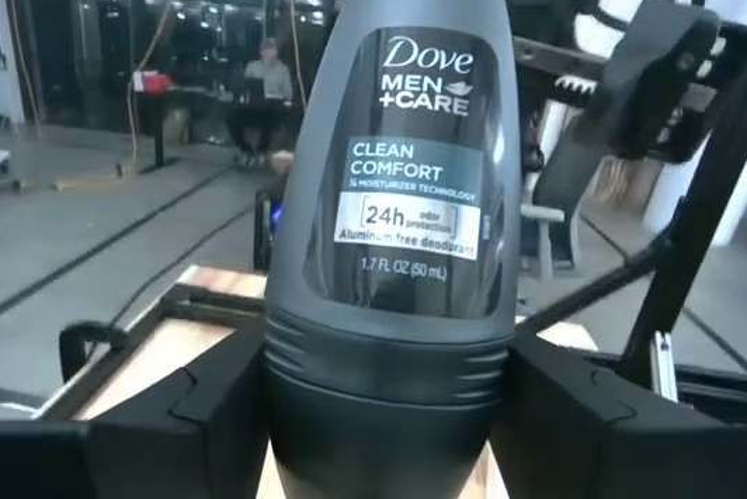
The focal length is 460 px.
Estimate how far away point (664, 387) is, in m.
0.585
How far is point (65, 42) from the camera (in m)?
4.572
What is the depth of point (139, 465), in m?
0.043
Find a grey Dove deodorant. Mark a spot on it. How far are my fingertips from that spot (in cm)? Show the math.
Where the fingertips would meet: at (379, 330), depth ≈ 11.0 cm
Grey Dove deodorant: at (392, 234), depth ≈ 7.7 cm
Forward = object depth − fingertip depth = 7.7 − 11.0 = -3.3 cm
Right of the fingertips ≈ -0.1 cm
Down from the fingertips ≈ -2.2 cm
Distance = √(forward² + right² + down²) = √((-3.3)² + (-0.1)² + (-2.2)²) = 4.0 cm
